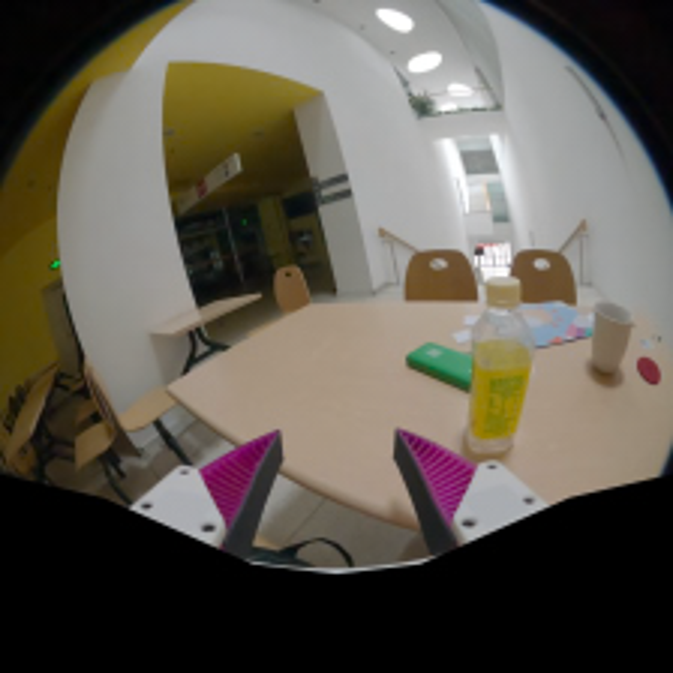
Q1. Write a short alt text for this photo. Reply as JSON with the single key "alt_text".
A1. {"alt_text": "A gripper with magenta fingers in front of a light wooden table with several items on it, in a bright white and yellow indoor space."}

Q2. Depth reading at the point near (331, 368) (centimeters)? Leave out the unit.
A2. 48.2

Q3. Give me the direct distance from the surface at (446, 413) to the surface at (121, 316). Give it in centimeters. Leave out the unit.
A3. 181.7

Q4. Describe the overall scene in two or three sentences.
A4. A fisheye view shows a light wood table holding a clear bottle with a yellow label, a green object, a pale cup and some colourful papers. Wooden chairs stand around it, and another table is off to the left. The room has white walls, a yellow area on the left and round ceiling lights overhead.

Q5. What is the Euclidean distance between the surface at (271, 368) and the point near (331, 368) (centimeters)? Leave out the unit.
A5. 13.6

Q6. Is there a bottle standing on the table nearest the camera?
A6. Yes, there is.

